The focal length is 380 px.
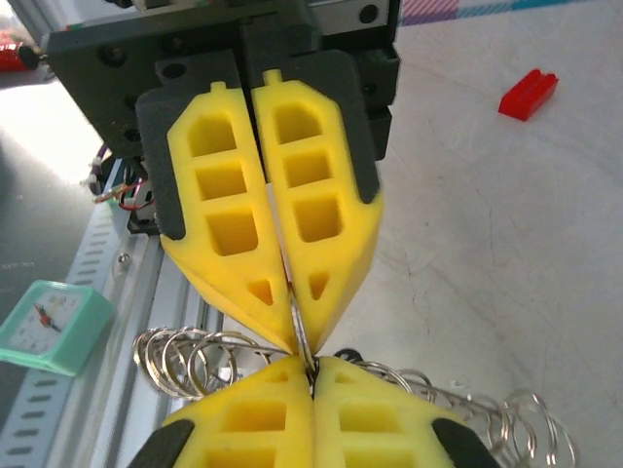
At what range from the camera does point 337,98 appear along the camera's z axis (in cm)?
9.4

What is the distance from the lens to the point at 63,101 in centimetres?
54.2

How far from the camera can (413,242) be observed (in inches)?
12.77

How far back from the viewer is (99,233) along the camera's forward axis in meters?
0.372

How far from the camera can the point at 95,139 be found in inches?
18.60

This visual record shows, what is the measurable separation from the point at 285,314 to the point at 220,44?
0.074 metres

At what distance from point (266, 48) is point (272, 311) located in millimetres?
66

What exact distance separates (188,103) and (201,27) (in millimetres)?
22

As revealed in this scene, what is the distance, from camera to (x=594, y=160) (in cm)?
35.7

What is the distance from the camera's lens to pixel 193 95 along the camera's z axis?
9.5 centimetres

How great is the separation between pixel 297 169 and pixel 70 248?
354mm

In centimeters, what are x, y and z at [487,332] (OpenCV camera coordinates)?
(12.8, 6.9, 26.9)

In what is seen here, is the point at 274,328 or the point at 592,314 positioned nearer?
the point at 274,328

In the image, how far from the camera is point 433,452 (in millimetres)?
55

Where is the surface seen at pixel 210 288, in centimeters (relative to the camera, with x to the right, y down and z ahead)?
(-2.2, 1.2, 8.6)

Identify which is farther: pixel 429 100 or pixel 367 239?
pixel 429 100

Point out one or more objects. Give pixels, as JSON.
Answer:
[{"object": "keyring", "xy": [302, 331]}]

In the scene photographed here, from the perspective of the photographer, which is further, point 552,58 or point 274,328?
point 552,58
